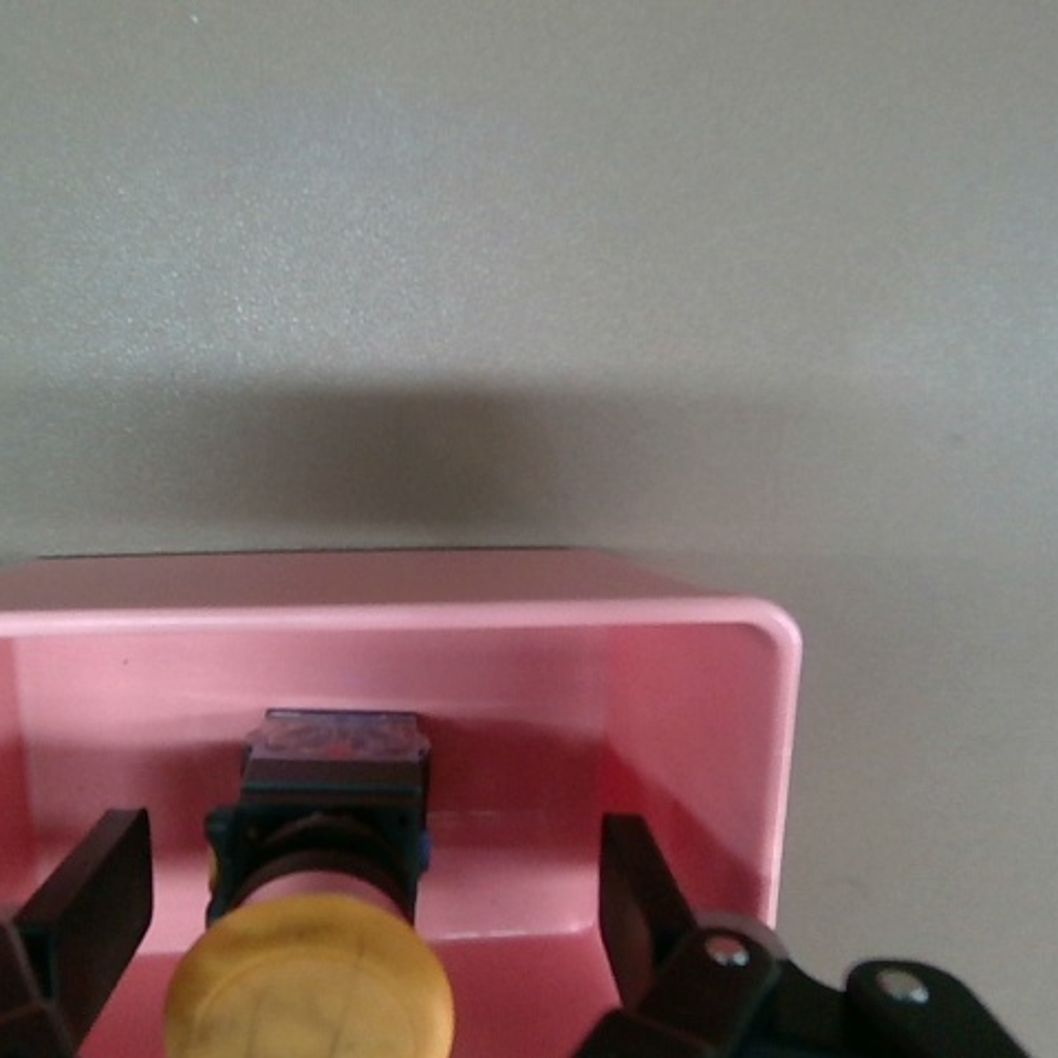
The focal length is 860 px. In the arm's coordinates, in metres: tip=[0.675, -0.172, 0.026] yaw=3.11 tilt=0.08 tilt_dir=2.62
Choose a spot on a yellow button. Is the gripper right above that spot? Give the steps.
Yellow button: pixel (307, 995)
Where the gripper would land: (381, 779)
Gap right in the picture ≈ -0.010 m
Gap up in the picture ≈ 0.011 m, after correcting for the viewing angle (in raw pixels, the point is below the landing spot)
Picture right, in the arm's axes = (cos(yaw), sin(yaw)) = (cos(3.11), sin(3.11)) = (-1.000, 0.032)
Picture up, in the arm's axes = (-sin(yaw), cos(yaw)) = (-0.032, -1.000)
Move = gap right × picture right + gap up × picture up = -0.010 × (-1.000, 0.032) + 0.011 × (-0.032, -1.000) = (0.010, -0.011) m
Target = tip + move = (0.675, -0.172) + (0.010, -0.011) = (0.685, -0.183) m
Length of the move = √(0.010² + (-0.011)²) = 0.015 m
Lined up (within 0.02 m)? 0.015 < 0.02, so yes
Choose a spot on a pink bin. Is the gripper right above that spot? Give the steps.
Pink bin: pixel (261, 620)
Where the gripper would land: (381, 779)
Gap right in the picture ≈ -0.016 m
Gap up in the picture ≈ 0.055 m
Picture right, in the arm's axes = (cos(yaw), sin(yaw)) = (cos(3.11), sin(3.11)) = (-1.000, 0.032)
Picture up, in the arm's axes = (-sin(yaw), cos(yaw)) = (-0.032, -1.000)
Move = gap right × picture right + gap up × picture up = -0.016 × (-1.000, 0.032) + 0.055 × (-0.032, -1.000) = (0.014, -0.056) m
Target = tip + move = (0.675, -0.172) + (0.014, -0.056) = (0.689, -0.228) m
Length of the move = √(0.014² + (-0.056)²) = 0.058 m
Lined up (within 0.02 m)? 0.058 ≥ 0.02, so no
